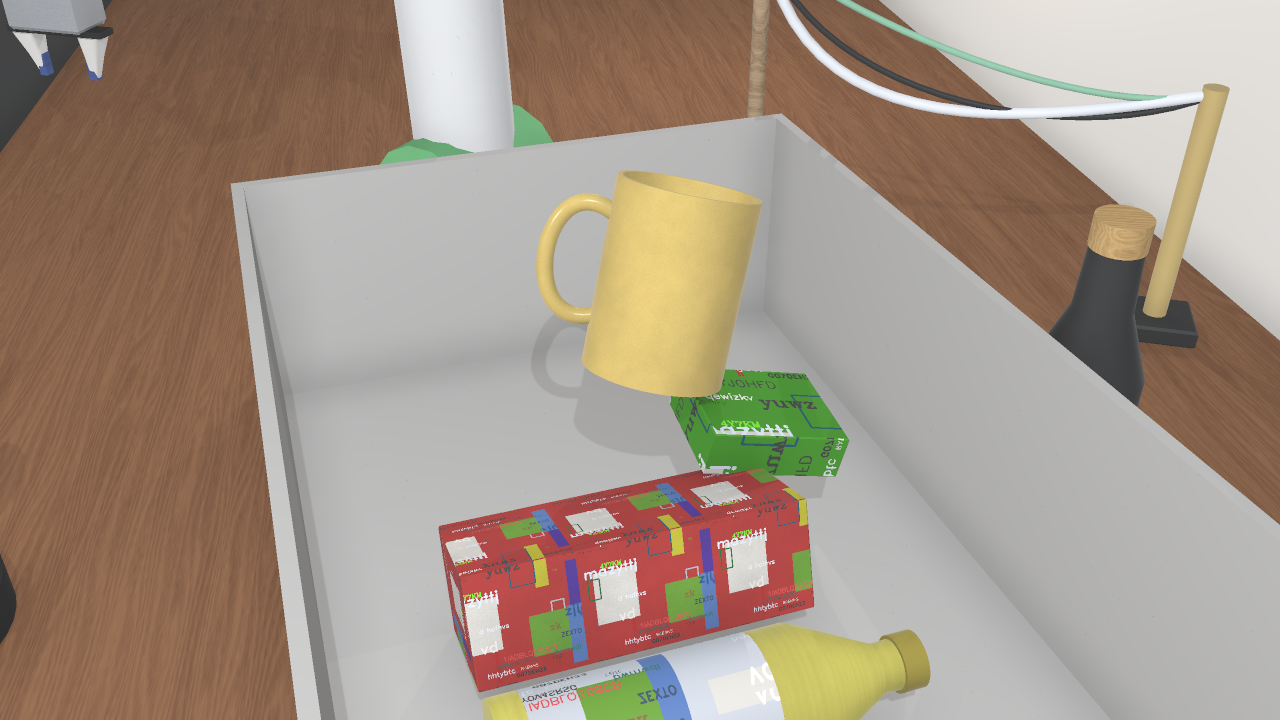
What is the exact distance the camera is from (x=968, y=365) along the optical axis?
0.69 m

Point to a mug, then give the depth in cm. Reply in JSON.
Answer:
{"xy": [660, 280], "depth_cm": 64.2}

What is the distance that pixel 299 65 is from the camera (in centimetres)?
149.0

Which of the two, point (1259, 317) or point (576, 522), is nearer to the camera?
point (576, 522)

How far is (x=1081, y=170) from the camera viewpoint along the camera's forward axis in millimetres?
1245

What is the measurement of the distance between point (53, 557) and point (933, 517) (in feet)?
1.80

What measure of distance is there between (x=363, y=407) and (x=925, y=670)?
0.45 m

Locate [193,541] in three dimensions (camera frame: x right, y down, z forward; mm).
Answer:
(-279, 114, 738)

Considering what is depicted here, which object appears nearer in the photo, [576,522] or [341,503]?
[576,522]

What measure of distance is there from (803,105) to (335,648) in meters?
0.93

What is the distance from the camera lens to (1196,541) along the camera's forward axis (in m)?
0.53

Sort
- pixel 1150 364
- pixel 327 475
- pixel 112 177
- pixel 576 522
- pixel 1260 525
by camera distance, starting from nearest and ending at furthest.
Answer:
pixel 1260 525 < pixel 576 522 < pixel 327 475 < pixel 1150 364 < pixel 112 177

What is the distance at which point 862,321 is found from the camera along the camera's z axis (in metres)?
0.81

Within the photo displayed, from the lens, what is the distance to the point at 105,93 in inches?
55.28

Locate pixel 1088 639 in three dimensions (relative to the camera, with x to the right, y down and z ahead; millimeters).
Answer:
(238, 148, 625)

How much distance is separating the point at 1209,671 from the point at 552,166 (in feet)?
1.72

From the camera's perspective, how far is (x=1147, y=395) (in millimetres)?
877

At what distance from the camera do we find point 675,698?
54.4 cm
